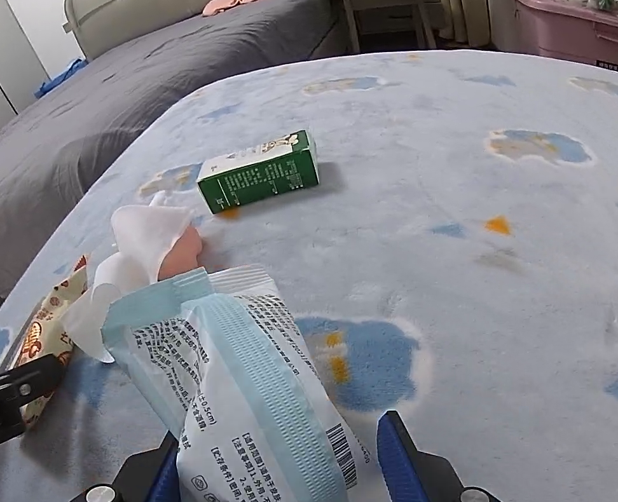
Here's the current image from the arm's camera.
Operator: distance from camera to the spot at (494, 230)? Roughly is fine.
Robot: 20 centimeters
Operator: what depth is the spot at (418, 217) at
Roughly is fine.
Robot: 22 centimeters
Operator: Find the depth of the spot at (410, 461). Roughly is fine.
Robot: 8 centimeters
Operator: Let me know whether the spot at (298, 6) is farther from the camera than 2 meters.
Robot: No
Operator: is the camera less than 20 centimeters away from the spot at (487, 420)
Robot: Yes
